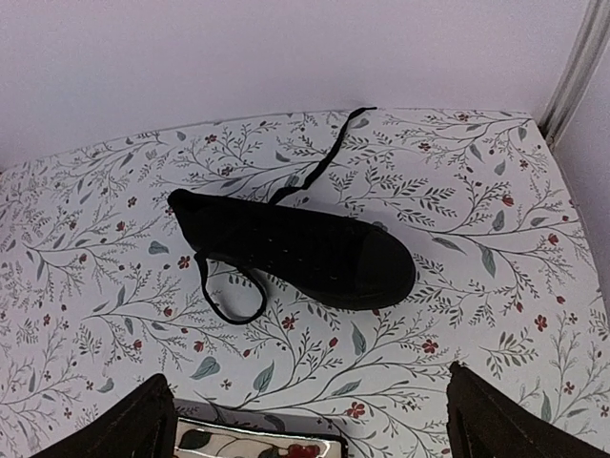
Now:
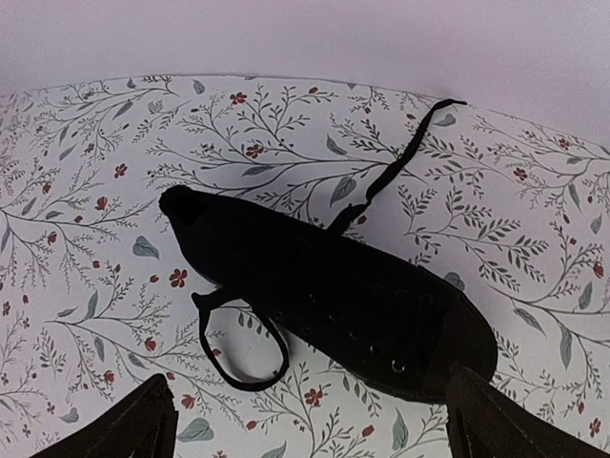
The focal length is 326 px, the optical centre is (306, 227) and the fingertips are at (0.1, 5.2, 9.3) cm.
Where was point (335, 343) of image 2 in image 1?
[289, 267]
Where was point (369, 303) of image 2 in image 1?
[307, 238]
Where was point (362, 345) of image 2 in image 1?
[308, 266]
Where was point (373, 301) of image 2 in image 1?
[310, 236]
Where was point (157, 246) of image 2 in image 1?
[167, 245]
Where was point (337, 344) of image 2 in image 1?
[291, 268]
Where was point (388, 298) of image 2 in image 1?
[320, 233]
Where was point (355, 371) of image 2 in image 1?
[309, 288]
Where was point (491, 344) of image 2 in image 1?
[403, 252]
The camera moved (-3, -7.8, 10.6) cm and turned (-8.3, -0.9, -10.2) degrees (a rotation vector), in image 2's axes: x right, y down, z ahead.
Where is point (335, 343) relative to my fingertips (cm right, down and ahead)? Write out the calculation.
In image 1: (289, 267)
Lens distortion: small
Corrected for the turn = (289, 267) rotated by (8.3, 0.9, 10.2) degrees = (292, 217)
Disparity in y = 217 - 343 = -126 px
Pixels from centre = 217 - 227 = -10 px
Depth = (focal length * move down - pixels from centre * move ahead) / disparity = (326 * (-7.8) - (-10) * 10.6) / (-126) = (-2542.8 - (-106)) / (-126) = -2436.8 / (-126) = 19.3 cm
Right of the camera: about 1.8 cm
Down from the camera: about 7.2 cm
From the fingertips = (right, down, depth) - fingertips = (1.8, 7.2, 19.3) - (0.1, 5.2, 9.3) = (1.7, 2.0, 10.0) cm
Between the fingers? no
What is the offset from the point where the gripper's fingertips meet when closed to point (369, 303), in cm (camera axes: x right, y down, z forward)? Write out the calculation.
In image 1: (307, 238)
Lens distortion: small
Corrected for the turn = (307, 238) rotated by (8.3, 0.9, 10.2) degrees = (314, 191)
Disparity in y = 191 - 303 = -112 px
Pixels from centre = 191 - 227 = -36 px
Depth = (focal length * move down - pixels from centre * move ahead) / disparity = (326 * (-7.8) - (-36) * 10.6) / (-112) = (-2542.8 - (-381.6)) / (-112) = -2161.2 / (-112) = 19.3 cm
Right of the camera: about 3.8 cm
Down from the camera: about 4.7 cm
From the fingertips = (right, down, depth) - fingertips = (3.8, 4.7, 19.3) - (0.1, 5.2, 9.3) = (3.7, -0.5, 10.0) cm
Between the fingers? no
